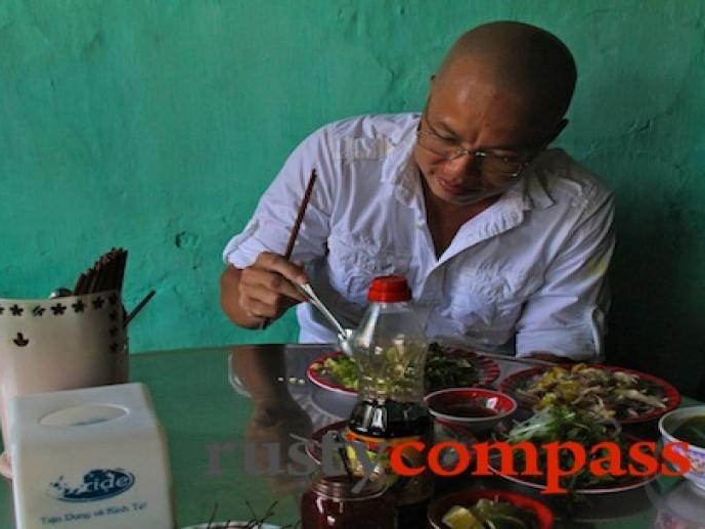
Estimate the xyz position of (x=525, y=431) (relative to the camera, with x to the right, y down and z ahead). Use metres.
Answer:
(0.24, 0.23, 1.12)

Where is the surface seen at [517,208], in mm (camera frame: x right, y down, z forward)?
(383, -131, 1904)

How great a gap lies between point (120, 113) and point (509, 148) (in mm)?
1037

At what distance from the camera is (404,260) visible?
200cm

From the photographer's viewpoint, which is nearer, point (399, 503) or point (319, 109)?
point (399, 503)

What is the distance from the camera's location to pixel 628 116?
7.14 ft

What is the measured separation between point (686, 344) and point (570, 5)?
102 centimetres

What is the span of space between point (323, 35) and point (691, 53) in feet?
3.10

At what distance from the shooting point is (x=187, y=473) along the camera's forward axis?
114 cm

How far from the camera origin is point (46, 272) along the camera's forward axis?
223cm

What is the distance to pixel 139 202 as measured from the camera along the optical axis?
2212mm

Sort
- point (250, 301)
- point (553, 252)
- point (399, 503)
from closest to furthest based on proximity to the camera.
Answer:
point (399, 503)
point (250, 301)
point (553, 252)

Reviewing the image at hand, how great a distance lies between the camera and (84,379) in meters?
1.03

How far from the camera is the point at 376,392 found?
102cm

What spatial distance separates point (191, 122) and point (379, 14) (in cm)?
56

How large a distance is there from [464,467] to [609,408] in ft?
1.09

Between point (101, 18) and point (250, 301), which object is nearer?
point (250, 301)

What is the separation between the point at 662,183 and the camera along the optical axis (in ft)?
7.29

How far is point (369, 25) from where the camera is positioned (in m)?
2.10

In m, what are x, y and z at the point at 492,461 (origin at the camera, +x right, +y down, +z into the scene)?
(0.19, 0.26, 1.08)

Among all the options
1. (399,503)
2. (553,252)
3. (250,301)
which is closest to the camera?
(399,503)

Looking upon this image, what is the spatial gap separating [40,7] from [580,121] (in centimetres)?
142

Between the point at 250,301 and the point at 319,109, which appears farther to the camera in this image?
the point at 319,109
